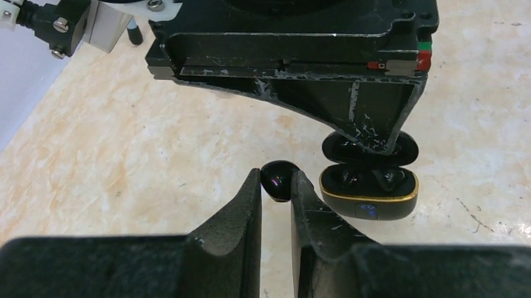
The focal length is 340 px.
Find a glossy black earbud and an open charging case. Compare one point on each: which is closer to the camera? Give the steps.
Glossy black earbud: pixel (278, 178), depth ≈ 14.2 cm
Open charging case: pixel (369, 194), depth ≈ 17.9 cm
Depths: 14.2 < 17.9
Answer: glossy black earbud
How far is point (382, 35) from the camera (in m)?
0.096
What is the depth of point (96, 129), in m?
0.447
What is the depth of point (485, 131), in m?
0.277
